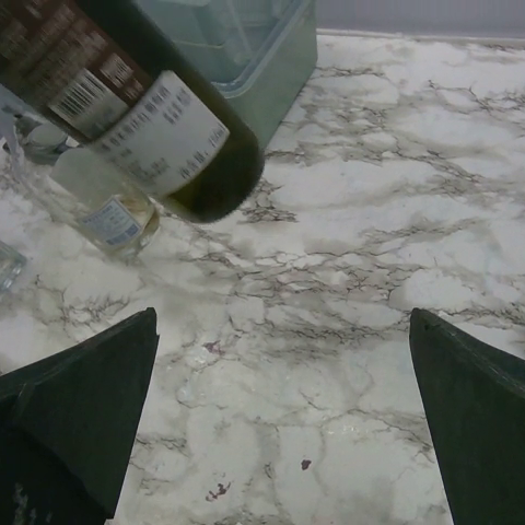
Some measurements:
Gripper needs to line up with the bare marble @ column 456, row 179. Right or left?
[A] right
[B] left
[A] right
Relative to the bare marble @ column 456, row 179, which way is the bottle @ column 90, row 62 in the photo: right or left?
[A] right
[B] left
[B] left
Does sliding the bottle @ column 90, row 62 across to the bare marble @ column 456, row 179 bring it closer to the camera or take it farther from the camera?
[A] farther
[B] closer
[A] farther
